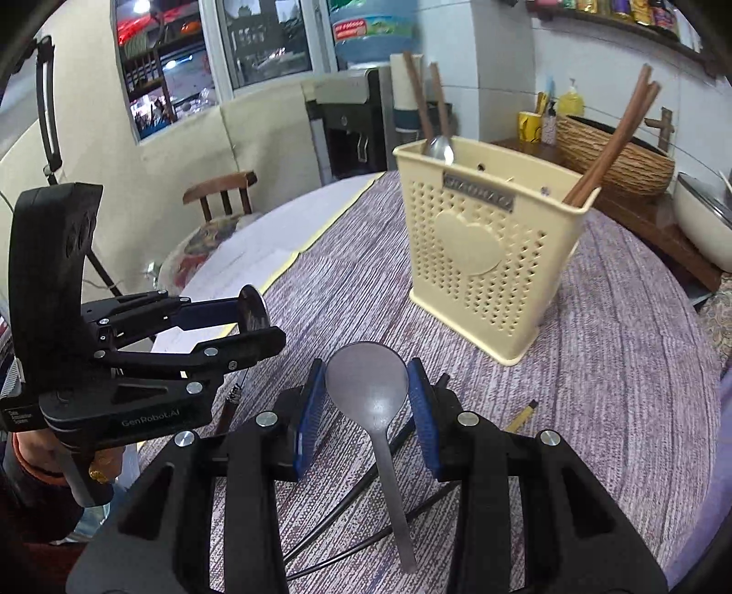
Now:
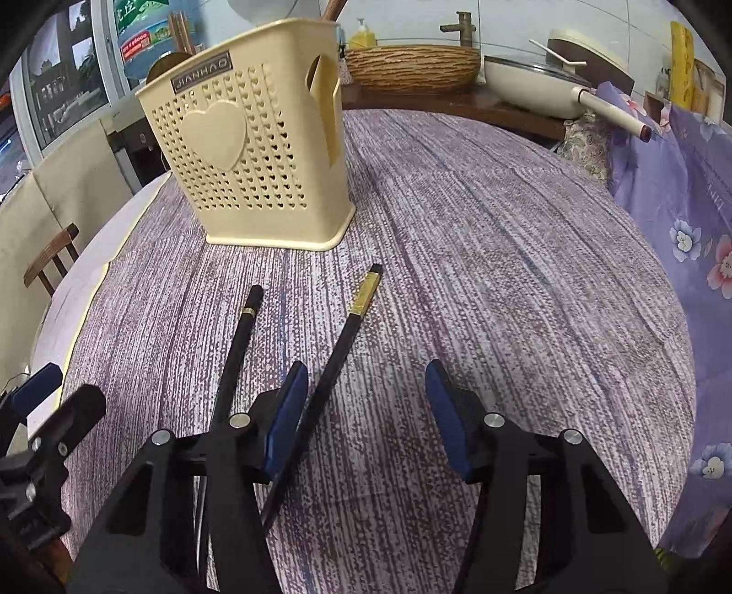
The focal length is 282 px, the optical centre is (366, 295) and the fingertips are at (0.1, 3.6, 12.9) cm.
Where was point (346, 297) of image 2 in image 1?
[504, 415]
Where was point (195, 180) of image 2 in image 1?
[427, 256]
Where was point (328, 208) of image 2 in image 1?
[524, 341]
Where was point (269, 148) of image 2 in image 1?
[508, 285]
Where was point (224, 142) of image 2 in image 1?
[472, 253]
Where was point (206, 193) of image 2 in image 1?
[431, 270]
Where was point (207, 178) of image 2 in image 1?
[440, 263]
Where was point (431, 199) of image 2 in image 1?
[593, 350]
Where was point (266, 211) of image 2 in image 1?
[478, 317]
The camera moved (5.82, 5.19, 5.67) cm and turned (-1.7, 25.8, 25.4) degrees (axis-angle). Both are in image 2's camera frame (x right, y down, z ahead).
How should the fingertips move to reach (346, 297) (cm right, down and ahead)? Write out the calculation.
Same point in image 1: (504, 415)
Lens distortion: too large to triangulate
Estimated depth ≈ 16.9 cm
Right of the camera = (x - centre x) · depth / focal length = (346 - 366) · 16.9 / 282 = -1.2 cm
Down from the camera = (y - centre y) · depth / focal length = (297 - 295) · 16.9 / 282 = 0.1 cm
From the fingertips = (right, down, depth) - fingertips = (-1.2, 0.1, 16.9) - (0.1, 3.6, 12.9) = (-1.3, -3.5, 4.0) cm
If I closed now, would that point be between the fingertips? no
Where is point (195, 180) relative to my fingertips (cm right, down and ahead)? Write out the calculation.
Same point in image 1: (427, 256)
Lens distortion: too large to triangulate
Estimated depth ≈ 17.3 cm
Right of the camera ≈ -13.1 cm
Down from the camera ≈ -8.7 cm
From the fingertips = (right, down, depth) - fingertips = (-13.1, -8.7, 17.3) - (0.1, 3.6, 12.9) = (-13.2, -12.3, 4.4) cm
If I closed now, would that point be between the fingertips? no
